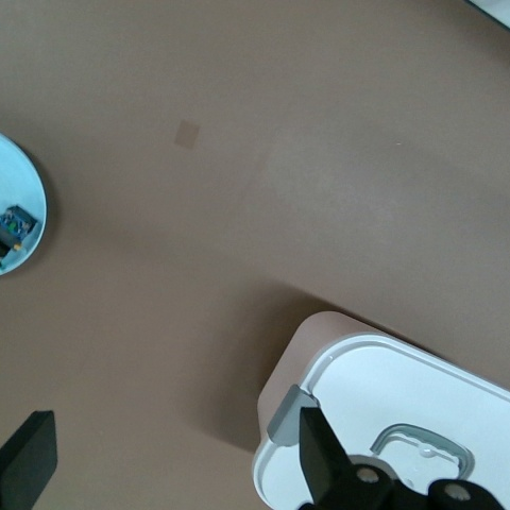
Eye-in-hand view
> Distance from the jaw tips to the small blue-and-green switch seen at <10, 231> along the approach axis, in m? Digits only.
0.329
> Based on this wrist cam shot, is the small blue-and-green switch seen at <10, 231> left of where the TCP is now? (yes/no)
Yes.
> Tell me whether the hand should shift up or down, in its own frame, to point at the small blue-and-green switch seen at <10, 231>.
up
